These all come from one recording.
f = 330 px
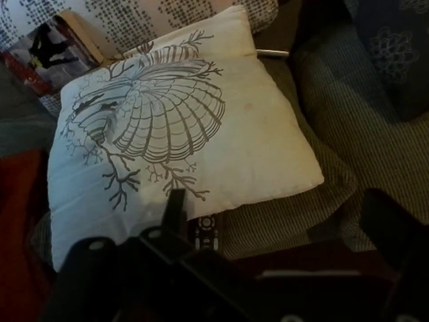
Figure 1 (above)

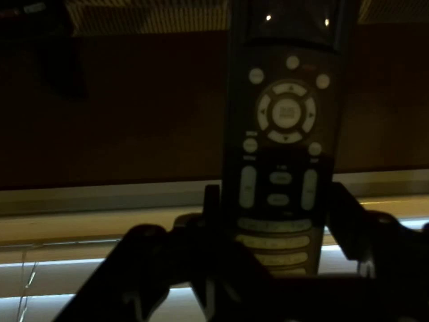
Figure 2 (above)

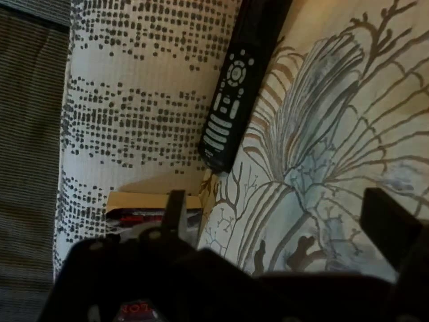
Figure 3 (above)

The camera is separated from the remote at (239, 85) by 34 centimetres.
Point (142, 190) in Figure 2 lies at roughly 43 centimetres from the camera.
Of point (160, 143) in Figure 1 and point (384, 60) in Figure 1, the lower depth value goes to point (160, 143) in Figure 1.
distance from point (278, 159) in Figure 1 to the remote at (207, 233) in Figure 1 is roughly 17 centimetres
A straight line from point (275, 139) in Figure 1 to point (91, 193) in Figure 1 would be 27 centimetres long.
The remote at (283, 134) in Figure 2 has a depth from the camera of 13 centimetres.
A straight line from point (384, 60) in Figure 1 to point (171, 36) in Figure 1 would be 38 centimetres long.
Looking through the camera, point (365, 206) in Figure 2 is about 44 centimetres away.
